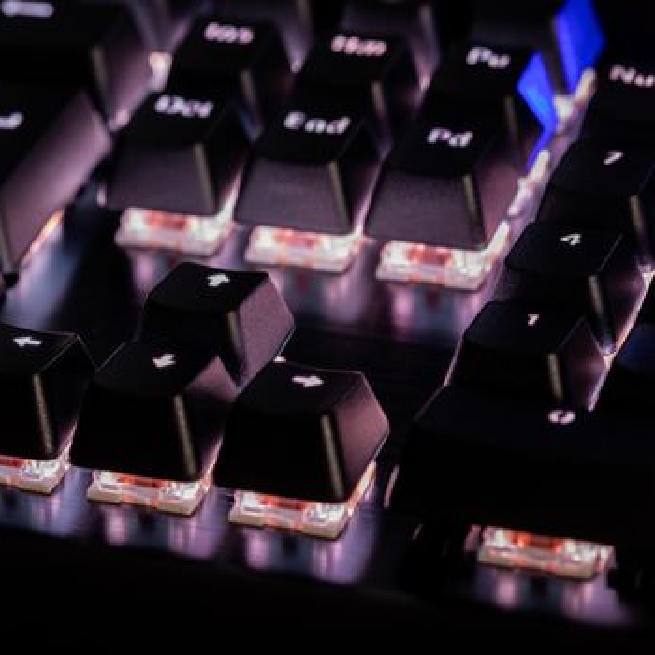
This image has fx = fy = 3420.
<question>Not the length, the width: how wide is the arrow key @ (302, 448)? A rough figure will do. Write numbers in words.</question>
<answer>Nineteen millimetres.</answer>
<question>The length of the number key @ (577, 276) is what? A rough figure will do. Write numbers in words.</question>
<answer>Seventeen millimetres.</answer>
<question>In this picture, how far from the camera is the left arrow key @ (25, 407)? A rough figure will do. Write numbers in words.</question>
<answer>Four hundred twelve millimetres.</answer>
